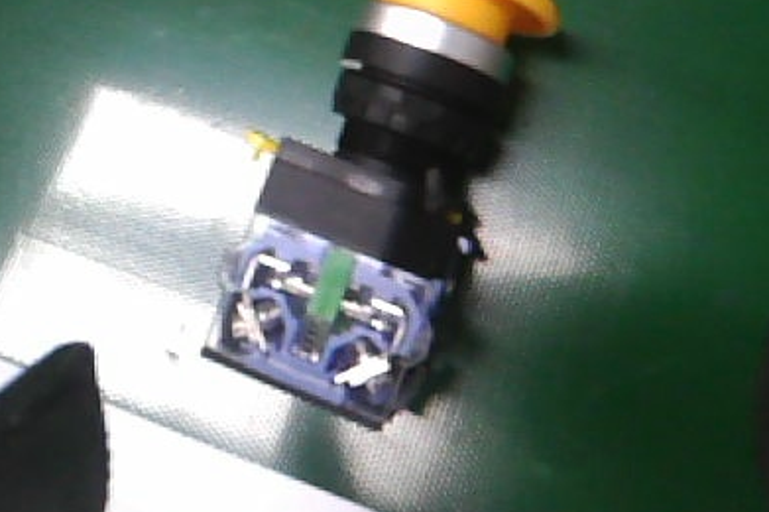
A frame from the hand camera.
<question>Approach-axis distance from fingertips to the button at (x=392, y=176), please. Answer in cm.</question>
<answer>About 4.7 cm along the axis.</answer>
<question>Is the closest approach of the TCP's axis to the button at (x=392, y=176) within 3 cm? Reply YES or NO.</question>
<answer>YES</answer>
